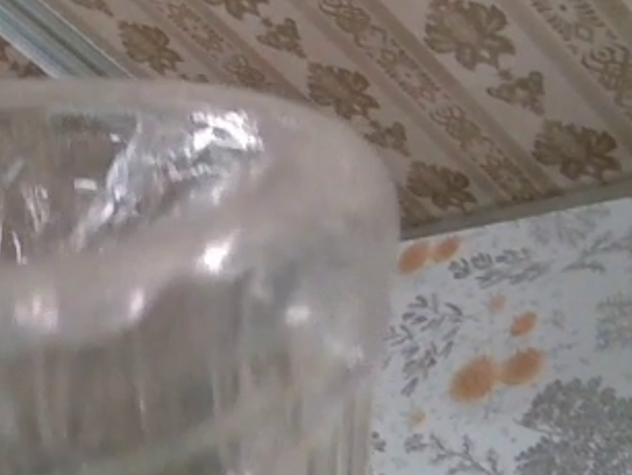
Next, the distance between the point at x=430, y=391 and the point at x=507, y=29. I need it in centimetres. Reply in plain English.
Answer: distance from the point at x=430, y=391 to the point at x=507, y=29 is roughly 27.2 centimetres
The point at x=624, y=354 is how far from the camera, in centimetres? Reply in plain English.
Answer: The range from the camera to the point at x=624, y=354 is 54.2 centimetres.
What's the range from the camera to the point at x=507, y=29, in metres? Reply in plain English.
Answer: From where the picture was taken, the point at x=507, y=29 is about 0.596 metres away.
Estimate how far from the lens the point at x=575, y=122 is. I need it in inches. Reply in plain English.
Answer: The point at x=575, y=122 lies at roughly 25.5 inches from the camera.
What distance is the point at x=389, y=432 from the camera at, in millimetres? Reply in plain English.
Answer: Seen from the camera, the point at x=389, y=432 lies at a depth of 649 millimetres.
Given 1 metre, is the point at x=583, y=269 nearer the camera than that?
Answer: yes
